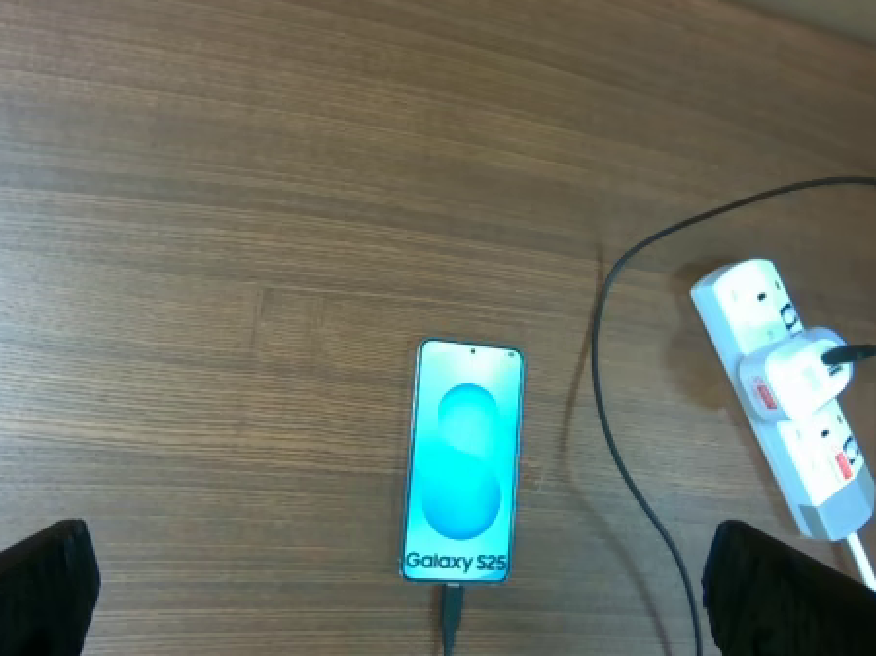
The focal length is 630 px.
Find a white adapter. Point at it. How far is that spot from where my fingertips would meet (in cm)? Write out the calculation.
Where the fingertips would meet: pixel (401, 554), depth ≈ 9.5 cm
White adapter: pixel (785, 384), depth ≈ 40.7 cm
Forward = object depth - fingertip depth = 40.7 - 9.5 = 31.2 cm
Right of the fingertips ≈ 24.6 cm
Down from the fingertips ≈ 0.1 cm
Total distance = √(forward² + right² + down²) = √(31.2² + 24.6² + 0.1²) = 39.7 cm
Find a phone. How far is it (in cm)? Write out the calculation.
Pixel: (470, 376)
Edge pixels: (454, 581), (471, 345)
Apparent size = √((471 - 454)² + (581 - 345)²) = 237 px
Actual size ≈ 14.5 cm
Distance = focal length × actual size / apparent size = 630 × 14.5 / 237 = 38.5 cm
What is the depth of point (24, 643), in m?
0.079
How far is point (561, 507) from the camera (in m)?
0.414
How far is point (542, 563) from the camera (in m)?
0.405
